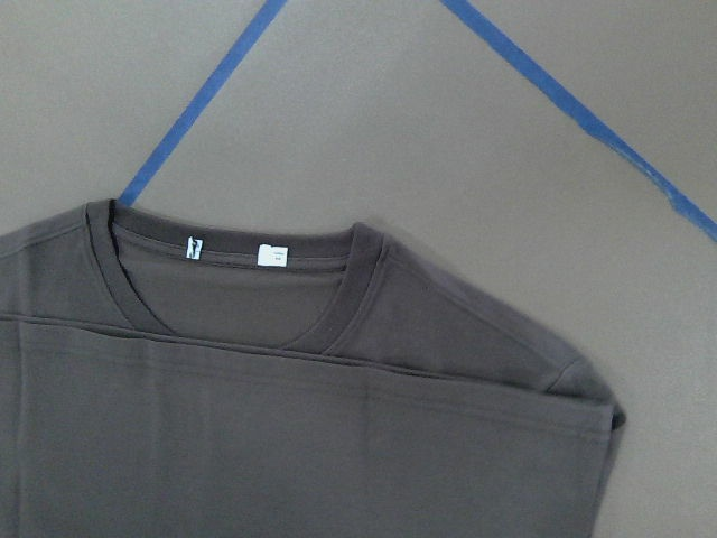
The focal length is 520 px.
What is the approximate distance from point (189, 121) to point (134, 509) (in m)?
0.268

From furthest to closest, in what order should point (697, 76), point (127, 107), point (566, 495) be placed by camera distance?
point (127, 107) > point (566, 495) > point (697, 76)

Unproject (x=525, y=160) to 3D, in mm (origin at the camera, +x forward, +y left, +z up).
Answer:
(301, -97, 62)

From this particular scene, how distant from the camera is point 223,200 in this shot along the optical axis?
333 mm

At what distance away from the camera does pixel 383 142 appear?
31.4 cm

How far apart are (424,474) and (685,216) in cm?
21.7

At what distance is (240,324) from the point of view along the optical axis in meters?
0.339

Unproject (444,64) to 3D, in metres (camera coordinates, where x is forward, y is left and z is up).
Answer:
(0.303, -0.049, 0.119)

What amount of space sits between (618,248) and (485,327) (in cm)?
8.9

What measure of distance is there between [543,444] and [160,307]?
26.0 centimetres

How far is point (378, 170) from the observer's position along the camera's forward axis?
31.6 centimetres

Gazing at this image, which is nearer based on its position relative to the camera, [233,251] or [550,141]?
[550,141]

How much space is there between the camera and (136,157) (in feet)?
1.115

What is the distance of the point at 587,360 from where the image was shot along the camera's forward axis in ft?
1.008

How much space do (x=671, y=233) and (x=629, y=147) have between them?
0.055m

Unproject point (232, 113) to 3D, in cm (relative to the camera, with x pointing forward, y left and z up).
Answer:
(32.8, 8.1, 9.7)

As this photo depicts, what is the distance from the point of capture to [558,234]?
30.3 centimetres

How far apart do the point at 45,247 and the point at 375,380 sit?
0.244 metres

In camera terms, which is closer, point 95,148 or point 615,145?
point 615,145

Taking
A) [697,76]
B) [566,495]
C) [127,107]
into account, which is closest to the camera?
[697,76]

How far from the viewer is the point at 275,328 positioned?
336 millimetres

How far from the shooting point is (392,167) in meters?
0.315

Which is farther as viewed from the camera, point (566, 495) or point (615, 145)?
point (566, 495)
